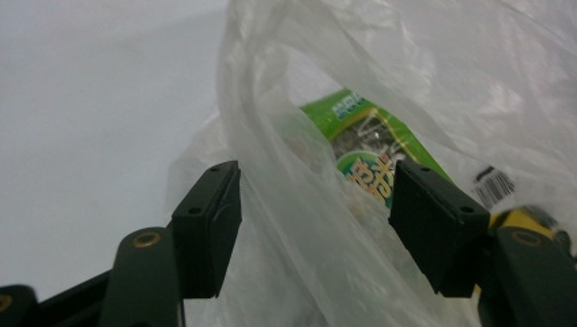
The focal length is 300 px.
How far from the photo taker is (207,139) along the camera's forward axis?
0.20 meters

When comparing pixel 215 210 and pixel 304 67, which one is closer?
pixel 215 210

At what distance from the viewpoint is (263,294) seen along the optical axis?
0.588ft

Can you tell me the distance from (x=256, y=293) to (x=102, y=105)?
0.504 ft

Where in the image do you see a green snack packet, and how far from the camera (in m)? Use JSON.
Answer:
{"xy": [364, 160], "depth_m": 0.195}

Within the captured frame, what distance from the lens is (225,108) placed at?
0.21 meters

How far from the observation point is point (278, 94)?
214mm

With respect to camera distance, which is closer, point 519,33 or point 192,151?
point 192,151

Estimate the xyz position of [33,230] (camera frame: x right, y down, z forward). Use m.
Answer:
(-0.141, 0.038, 0.162)

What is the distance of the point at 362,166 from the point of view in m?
0.19

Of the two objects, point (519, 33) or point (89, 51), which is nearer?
point (89, 51)

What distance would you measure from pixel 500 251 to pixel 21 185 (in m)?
0.22

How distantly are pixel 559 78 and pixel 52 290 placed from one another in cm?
44.6

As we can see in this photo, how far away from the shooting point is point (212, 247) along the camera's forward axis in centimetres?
7.3

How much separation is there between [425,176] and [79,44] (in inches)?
8.86

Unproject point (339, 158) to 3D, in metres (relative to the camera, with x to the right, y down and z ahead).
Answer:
(0.035, -0.003, 0.196)

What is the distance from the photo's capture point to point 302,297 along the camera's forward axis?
17.7 cm

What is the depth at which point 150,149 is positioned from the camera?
0.616 feet
